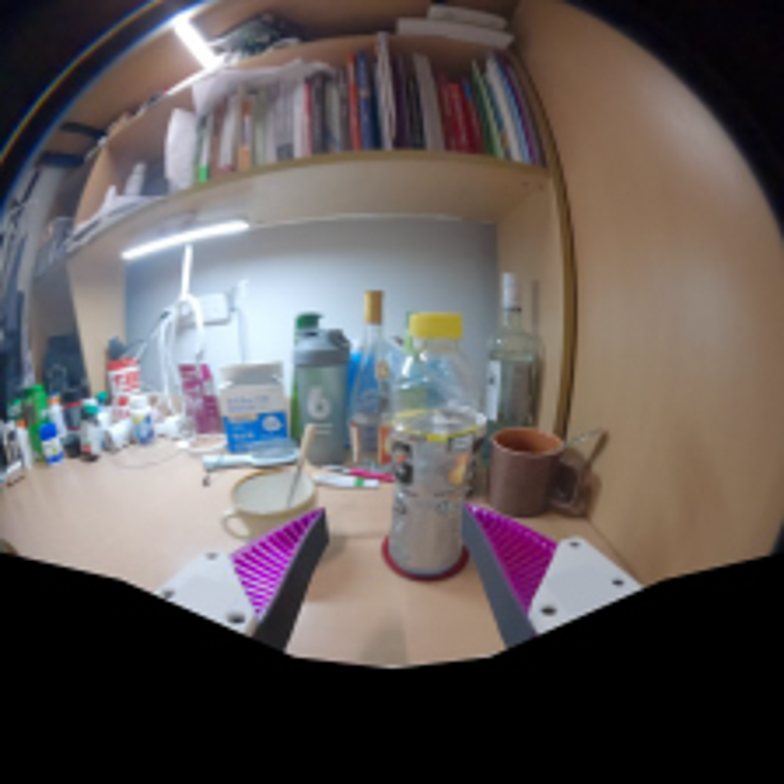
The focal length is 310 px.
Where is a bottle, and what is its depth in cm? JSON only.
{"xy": [432, 449], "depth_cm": 21.2}
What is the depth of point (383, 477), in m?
0.45
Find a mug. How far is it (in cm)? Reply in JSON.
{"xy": [526, 470], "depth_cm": 32.4}
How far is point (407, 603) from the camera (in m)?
0.23
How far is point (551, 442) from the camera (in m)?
0.37
